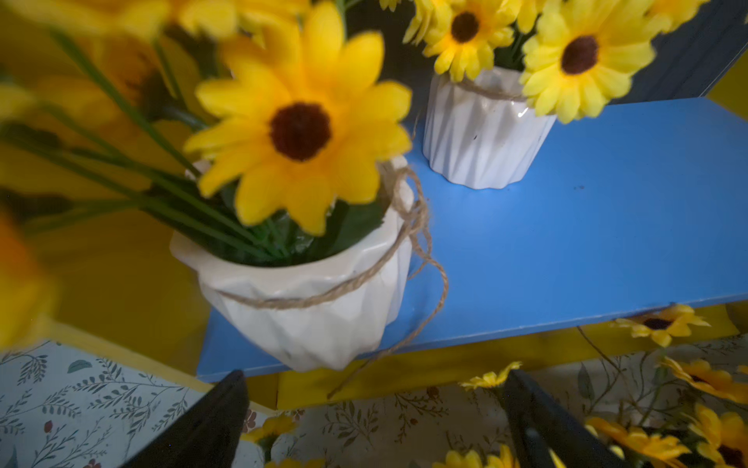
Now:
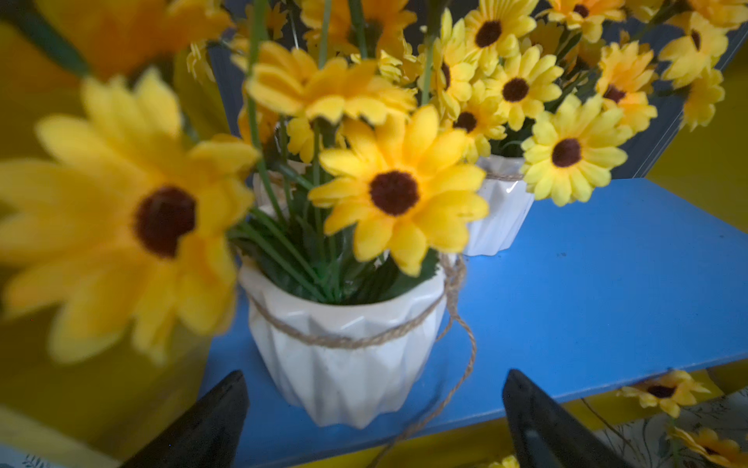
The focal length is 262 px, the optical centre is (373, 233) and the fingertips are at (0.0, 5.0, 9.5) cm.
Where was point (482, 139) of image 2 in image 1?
[485, 46]
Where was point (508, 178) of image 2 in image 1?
[522, 95]
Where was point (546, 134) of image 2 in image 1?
[554, 31]
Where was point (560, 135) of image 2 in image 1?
[572, 32]
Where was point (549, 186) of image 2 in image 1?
[553, 99]
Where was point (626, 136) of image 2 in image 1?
[660, 27]
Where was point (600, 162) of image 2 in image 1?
[620, 65]
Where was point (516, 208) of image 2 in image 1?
[530, 133]
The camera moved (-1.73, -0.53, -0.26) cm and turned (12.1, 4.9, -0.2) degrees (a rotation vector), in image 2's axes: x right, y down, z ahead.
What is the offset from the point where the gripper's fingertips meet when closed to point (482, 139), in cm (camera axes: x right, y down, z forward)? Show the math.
Same point in image 1: (485, 46)
Lens distortion: small
Corrected for the turn = (485, 46) rotated by (-12.1, -4.9, 0.2) degrees = (449, 124)
Parallax in x = 449 - 482 = -33 px
Pixels from centre = 449 - 373 = 76 px
Depth = (focal length × move right - pixels from centre × move ahead) / parallax = (262 × (-1.73) - 76 × (-0.26)) / (-33) = (-453.26 - (-19.76)) / (-33) = -433.5 / (-33) = 13.1 cm
Right of the camera ≈ 5.4 cm
Down from the camera ≈ -4.4 cm
From the fingertips = (right, down, depth) - fingertips = (5.4, -4.4, 13.1) - (0.0, 5.0, 9.5) = (5.4, -9.4, 3.6) cm
Between the fingers? no
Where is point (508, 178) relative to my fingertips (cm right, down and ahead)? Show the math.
Same point in image 1: (522, 95)
Lens distortion: small
Corrected for the turn = (522, 95) rotated by (-12.1, -4.9, 0.2) degrees = (484, 164)
Parallax in x = 484 - 508 = -24 px
Pixels from centre = 484 - 373 = 111 px
Depth = (focal length × move right - pixels from centre × move ahead) / parallax = (262 × (-1.73) - 111 × (-0.26)) / (-24) = (-453.26 - (-28.86)) / (-24) = -424.4 / (-24) = 17.7 cm
Right of the camera ≈ 9.1 cm
Down from the camera ≈ -3.5 cm
From the fingertips = (right, down, depth) - fingertips = (9.1, -3.5, 17.7) - (0.0, 5.0, 9.5) = (9.1, -8.5, 8.2) cm
Between the fingers? no
